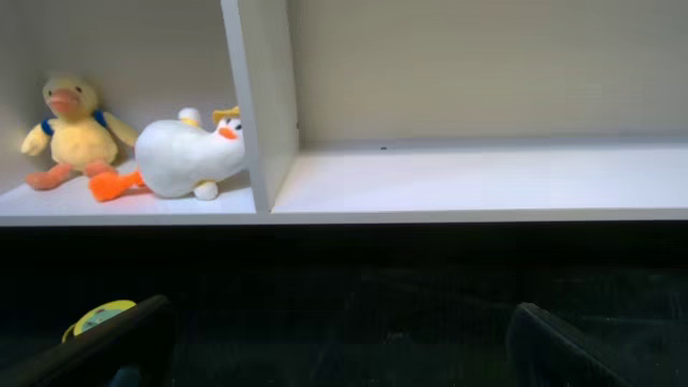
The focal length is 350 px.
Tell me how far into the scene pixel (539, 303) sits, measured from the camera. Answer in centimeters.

31.2 centimetres.

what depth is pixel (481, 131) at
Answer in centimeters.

46.4 centimetres.

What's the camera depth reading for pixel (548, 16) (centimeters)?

40.1 centimetres.

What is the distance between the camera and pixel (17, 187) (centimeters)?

38.8 centimetres.

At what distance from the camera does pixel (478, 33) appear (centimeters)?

41.0 centimetres.

